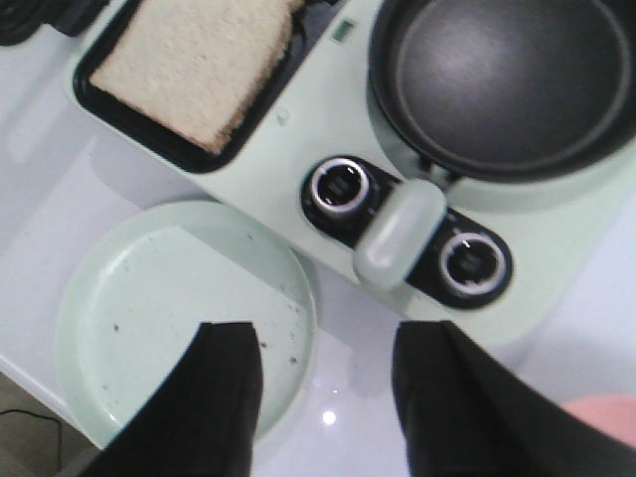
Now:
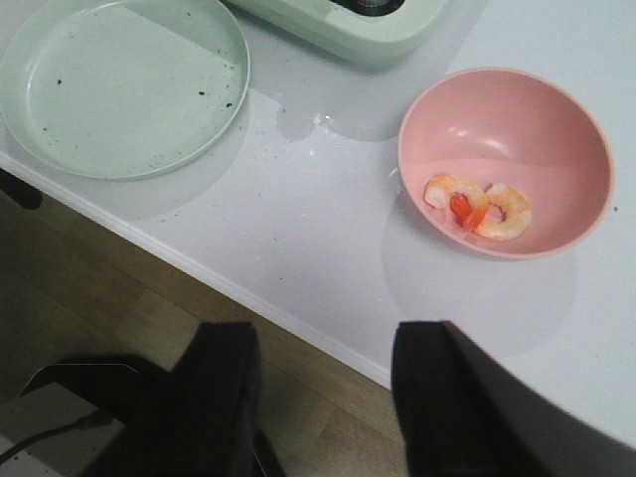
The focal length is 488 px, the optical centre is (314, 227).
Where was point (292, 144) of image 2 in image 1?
[366, 411]
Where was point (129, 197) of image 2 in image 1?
hidden
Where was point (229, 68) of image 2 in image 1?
[293, 309]
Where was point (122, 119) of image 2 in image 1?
hidden
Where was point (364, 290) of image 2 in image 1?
out of view
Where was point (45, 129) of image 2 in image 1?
[104, 387]
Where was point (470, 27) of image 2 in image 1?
[594, 243]
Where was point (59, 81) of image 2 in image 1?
[115, 328]
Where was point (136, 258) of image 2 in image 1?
hidden
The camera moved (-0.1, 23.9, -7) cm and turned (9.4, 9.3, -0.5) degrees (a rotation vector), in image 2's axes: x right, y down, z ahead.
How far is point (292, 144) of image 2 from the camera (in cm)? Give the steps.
Same point in image 1: (366, 411)
Lens distortion: small
With the camera's turn undone = (366, 411) rotated by (-9.4, -9.3, 0.5) degrees = (285, 509)
Parallax in y = 509 - 144 = 365 px
Pixels from centre = 509 - 227 = 282 px
Depth = (focal length · move down - pixels from centre · move ahead) / parallax = (488 · 23.9 - 282 · (-7)) / 365 = (11663.2 - (-1974)) / 365 = 13637.2 / 365 = 37.4 cm
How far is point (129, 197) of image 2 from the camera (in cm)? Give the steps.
Same point in image 1: hidden, so can't triangulate
Depth by eye ≈ 35.5 cm
